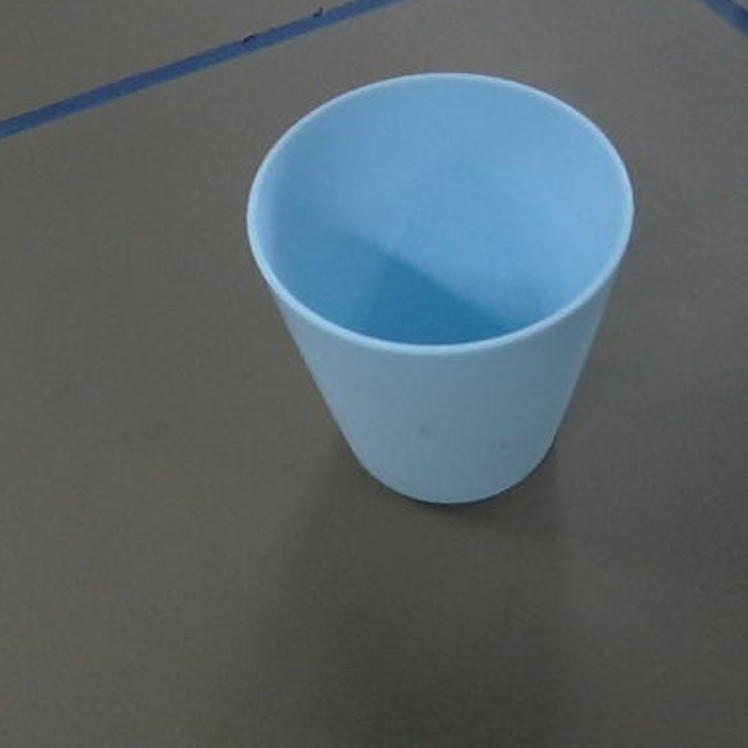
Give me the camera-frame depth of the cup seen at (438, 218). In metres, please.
About 0.229 metres from the camera.
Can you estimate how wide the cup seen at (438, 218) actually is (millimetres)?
I'd estimate 77 millimetres.
